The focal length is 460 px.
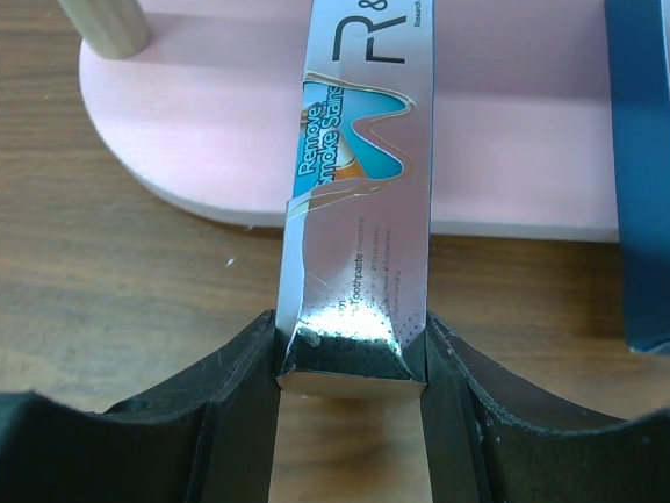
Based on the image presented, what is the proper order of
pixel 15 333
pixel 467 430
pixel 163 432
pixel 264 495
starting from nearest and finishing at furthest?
pixel 163 432
pixel 467 430
pixel 264 495
pixel 15 333

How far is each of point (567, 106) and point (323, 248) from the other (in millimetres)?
152

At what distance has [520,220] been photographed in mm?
192

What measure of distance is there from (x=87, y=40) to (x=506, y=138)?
195 millimetres

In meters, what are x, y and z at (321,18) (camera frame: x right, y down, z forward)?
(-0.005, -0.088, 0.175)

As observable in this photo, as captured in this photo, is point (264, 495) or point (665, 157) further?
point (665, 157)

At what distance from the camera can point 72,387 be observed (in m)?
0.19

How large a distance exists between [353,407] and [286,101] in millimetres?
139

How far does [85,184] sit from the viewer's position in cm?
22.9

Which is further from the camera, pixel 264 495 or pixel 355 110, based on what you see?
pixel 355 110

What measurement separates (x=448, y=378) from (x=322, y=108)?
10.3 cm

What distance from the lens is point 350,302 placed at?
0.13 m

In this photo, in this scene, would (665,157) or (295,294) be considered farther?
(665,157)

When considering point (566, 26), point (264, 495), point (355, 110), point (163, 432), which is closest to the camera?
point (163, 432)

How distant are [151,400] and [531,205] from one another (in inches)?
6.70

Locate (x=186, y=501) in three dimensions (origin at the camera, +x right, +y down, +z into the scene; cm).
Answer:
(-2.1, 3.6, 6.5)

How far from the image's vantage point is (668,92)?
6.59 inches

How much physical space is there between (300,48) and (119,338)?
0.519ft

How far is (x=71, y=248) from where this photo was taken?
0.22m

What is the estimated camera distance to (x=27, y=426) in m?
0.04

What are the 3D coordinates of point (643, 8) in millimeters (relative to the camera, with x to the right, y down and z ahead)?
(134, -105, 194)

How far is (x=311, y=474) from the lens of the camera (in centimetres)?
18.2

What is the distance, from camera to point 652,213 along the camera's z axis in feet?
0.55
